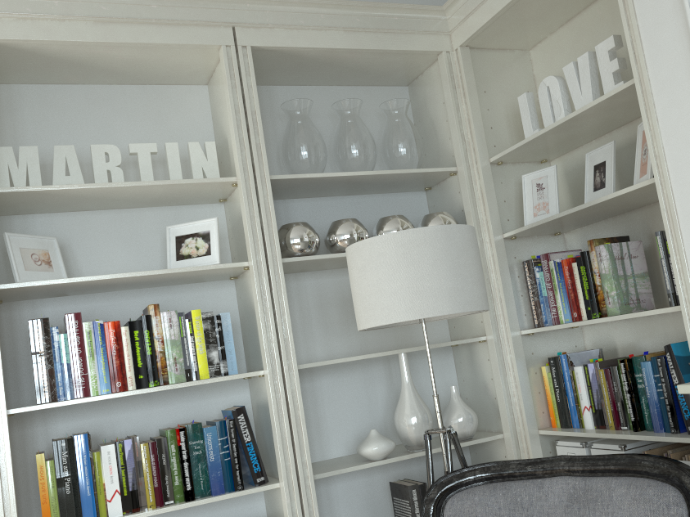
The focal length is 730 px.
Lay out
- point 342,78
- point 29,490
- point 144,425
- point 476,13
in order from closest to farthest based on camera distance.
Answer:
point 29,490 < point 144,425 < point 476,13 < point 342,78

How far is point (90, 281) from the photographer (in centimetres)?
251

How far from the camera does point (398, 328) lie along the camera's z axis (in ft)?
10.7

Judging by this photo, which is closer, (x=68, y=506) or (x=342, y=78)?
(x=68, y=506)

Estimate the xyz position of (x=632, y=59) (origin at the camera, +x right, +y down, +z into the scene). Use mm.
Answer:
(888, -616, 2265)

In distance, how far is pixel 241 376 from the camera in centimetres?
262

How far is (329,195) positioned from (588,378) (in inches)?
52.3

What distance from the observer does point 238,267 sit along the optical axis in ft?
8.86

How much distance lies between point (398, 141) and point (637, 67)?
1148 millimetres

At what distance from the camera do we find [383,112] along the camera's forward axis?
3299 mm

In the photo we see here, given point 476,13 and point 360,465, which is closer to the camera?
point 360,465

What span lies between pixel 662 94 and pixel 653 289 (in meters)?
0.87

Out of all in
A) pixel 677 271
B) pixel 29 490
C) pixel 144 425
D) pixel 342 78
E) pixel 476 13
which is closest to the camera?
pixel 677 271

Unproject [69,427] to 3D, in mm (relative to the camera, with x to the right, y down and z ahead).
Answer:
(-1021, 628, 2676)

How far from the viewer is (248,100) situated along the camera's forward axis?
2773 mm

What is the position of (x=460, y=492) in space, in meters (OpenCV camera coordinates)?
(0.33, 0.68, 2.09)

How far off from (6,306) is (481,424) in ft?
6.54

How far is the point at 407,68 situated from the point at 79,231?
1.58 metres

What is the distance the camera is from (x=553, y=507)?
1955 millimetres

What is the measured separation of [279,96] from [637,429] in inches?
78.6

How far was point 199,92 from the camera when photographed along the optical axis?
123 inches

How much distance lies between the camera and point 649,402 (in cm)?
245

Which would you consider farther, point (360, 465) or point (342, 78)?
point (342, 78)
